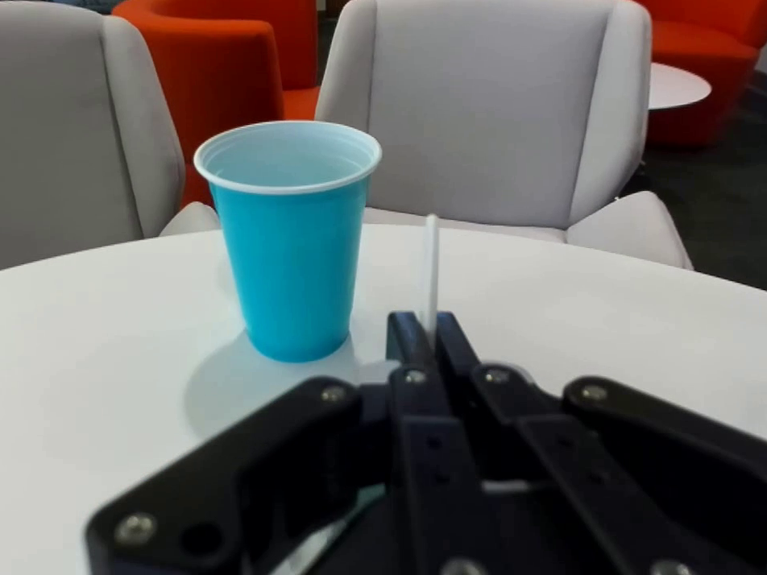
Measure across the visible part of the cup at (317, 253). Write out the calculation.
Actual span ≈ 13.2 cm
Endpoints: (276, 121), (344, 339)
Apparent span = √((344 - 276)² + (339 - 121)²) = 228 px
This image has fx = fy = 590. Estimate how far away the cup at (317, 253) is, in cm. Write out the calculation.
Depth = focal length × actual span / apparent span = 590 × 13.2 / 228 = 34.2 cm
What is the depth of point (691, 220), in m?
2.10
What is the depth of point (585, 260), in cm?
42.8
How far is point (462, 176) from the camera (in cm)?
113.2
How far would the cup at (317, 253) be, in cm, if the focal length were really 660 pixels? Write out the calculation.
Depth = focal length × actual span / apparent span = 660 × 13.2 / 228 = 38.2 cm
